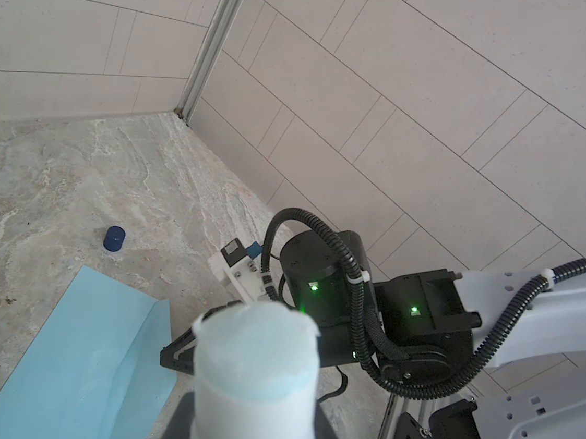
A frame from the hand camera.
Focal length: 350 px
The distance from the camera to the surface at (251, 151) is 841 mm.
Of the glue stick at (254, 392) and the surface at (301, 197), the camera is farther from the surface at (301, 197).
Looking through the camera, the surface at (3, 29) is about 438 mm away.
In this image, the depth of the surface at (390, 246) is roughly 765 mm.
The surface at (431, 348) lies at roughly 304 mm from the camera.
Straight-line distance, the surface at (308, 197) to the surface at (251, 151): 175 mm.
